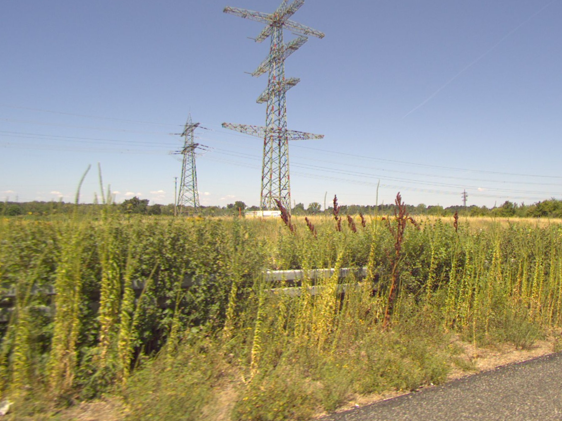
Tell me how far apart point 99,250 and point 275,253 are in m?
1.90

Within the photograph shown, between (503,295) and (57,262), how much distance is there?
5.37 meters

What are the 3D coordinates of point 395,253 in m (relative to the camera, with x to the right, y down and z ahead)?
(1.46, 0.53, 5.09)

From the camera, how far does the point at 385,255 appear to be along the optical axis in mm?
5154

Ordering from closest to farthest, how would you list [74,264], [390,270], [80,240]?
[74,264] < [80,240] < [390,270]

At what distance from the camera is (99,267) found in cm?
368

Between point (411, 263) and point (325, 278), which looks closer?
point (325, 278)

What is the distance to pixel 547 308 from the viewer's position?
17.0 feet

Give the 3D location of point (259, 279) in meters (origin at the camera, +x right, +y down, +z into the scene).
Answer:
(-0.20, 0.66, 4.04)

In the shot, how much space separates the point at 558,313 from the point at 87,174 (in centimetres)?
599

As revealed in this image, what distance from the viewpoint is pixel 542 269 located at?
6193 millimetres

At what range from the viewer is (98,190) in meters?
3.44

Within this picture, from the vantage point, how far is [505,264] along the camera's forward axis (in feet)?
20.0

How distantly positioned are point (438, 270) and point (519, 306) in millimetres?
1077

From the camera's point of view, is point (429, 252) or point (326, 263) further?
point (429, 252)

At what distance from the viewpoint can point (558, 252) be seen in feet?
22.5

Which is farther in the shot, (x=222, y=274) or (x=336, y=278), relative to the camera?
(x=336, y=278)

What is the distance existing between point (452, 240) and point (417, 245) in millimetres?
546

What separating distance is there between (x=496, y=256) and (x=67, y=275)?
557 cm

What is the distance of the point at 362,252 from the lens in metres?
5.20

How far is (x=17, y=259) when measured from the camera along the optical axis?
3818 millimetres

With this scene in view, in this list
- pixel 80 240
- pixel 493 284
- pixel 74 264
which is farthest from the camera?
pixel 493 284

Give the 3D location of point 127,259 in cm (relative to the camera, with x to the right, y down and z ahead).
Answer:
(-139, 43, 382)
